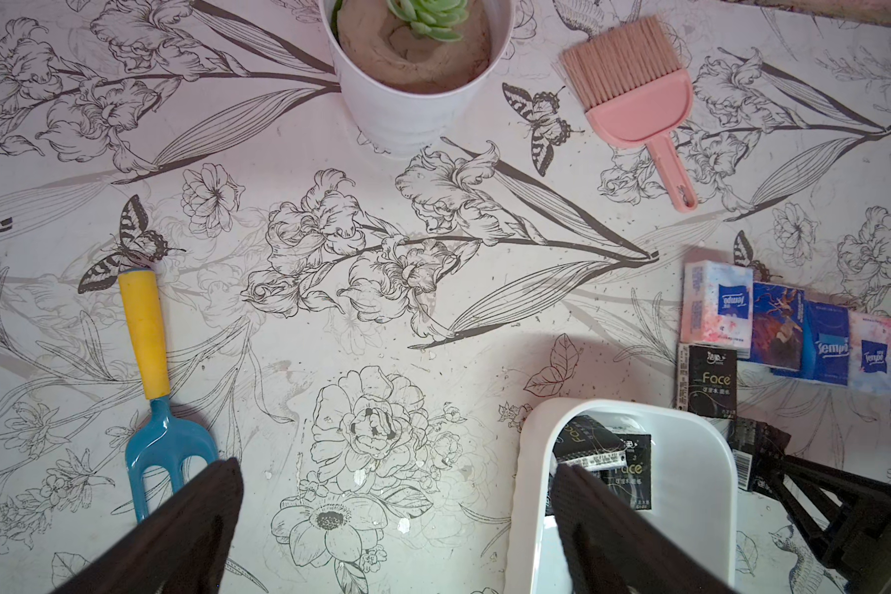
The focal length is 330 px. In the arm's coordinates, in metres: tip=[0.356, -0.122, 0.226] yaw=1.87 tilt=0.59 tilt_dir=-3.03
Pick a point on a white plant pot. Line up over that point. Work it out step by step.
White plant pot: at (402, 120)
Going straight down, the gripper lands at: (374, 379)
Offset right in the image ≈ 0.017 m
Offset up in the image ≈ 0.184 m
Image right, in the arm's axes = (cos(yaw), sin(yaw)) = (cos(1.87), sin(1.87)) = (-0.295, 0.956)
Image up, in the arm's axes = (-sin(yaw), cos(yaw)) = (-0.956, -0.295)
Move = offset right × image right + offset up × image up = 0.017 × (-0.295, 0.956) + 0.184 × (-0.956, -0.295) = (-0.181, -0.038) m
Goal = tip + move = (0.356, -0.122) + (-0.181, -0.038) = (0.175, -0.160) m
Length of the move = √((-0.181)² + (-0.038)²) = 0.185 m
Lined up before the move (within 0.02 m)? 0.185 ≥ 0.02, so no
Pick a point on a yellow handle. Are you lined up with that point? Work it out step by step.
Yellow handle: at (137, 282)
Going straight down, the gripper lands at: (374, 379)
Offset right in the image ≈ -0.197 m
Offset up in the image ≈ 0.081 m
Image right, in the arm's axes = (cos(yaw), sin(yaw)) = (cos(1.87), sin(1.87)) = (-0.295, 0.956)
Image up, in the arm's axes = (-sin(yaw), cos(yaw)) = (-0.956, -0.295)
Move = offset right × image right + offset up × image up = -0.197 × (-0.295, 0.956) + 0.081 × (-0.956, -0.295) = (-0.019, -0.212) m
Goal = tip + move = (0.356, -0.122) + (-0.019, -0.212) = (0.337, -0.334) m
Length of the move = √((-0.019)² + (-0.212)²) = 0.213 m
Lined up (within 0.02 m)? 0.213 ≥ 0.02, so no
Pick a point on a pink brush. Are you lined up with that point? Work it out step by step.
Pink brush: at (628, 73)
Going straight down, the gripper lands at: (374, 379)
Offset right in the image ≈ 0.266 m
Offset up in the image ≈ 0.294 m
Image right, in the arm's axes = (cos(yaw), sin(yaw)) = (cos(1.87), sin(1.87)) = (-0.295, 0.956)
Image up, in the arm's axes = (-sin(yaw), cos(yaw)) = (-0.956, -0.295)
Move = offset right × image right + offset up × image up = 0.266 × (-0.295, 0.956) + 0.294 × (-0.956, -0.295) = (-0.360, 0.168) m
Goal = tip + move = (0.356, -0.122) + (-0.360, 0.168) = (-0.004, 0.046) m
Length of the move = √((-0.360)² + 0.168²) = 0.397 m
Lined up (within 0.02 m)? 0.397 ≥ 0.02, so no
